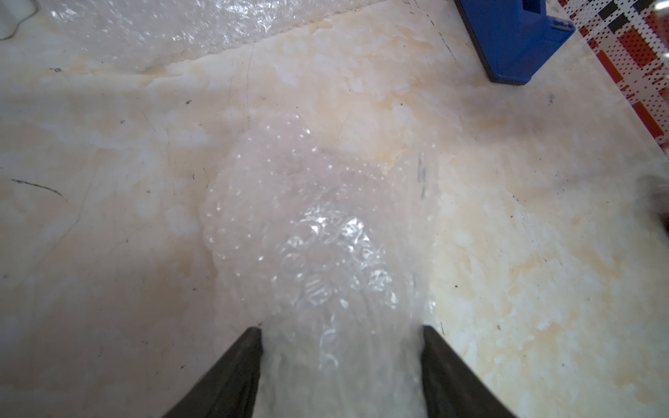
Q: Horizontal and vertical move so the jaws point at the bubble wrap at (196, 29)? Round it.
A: Approximately 0.10 meters left and 0.12 meters up.
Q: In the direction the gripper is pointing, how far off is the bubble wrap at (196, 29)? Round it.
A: About 0.14 meters, forward only.
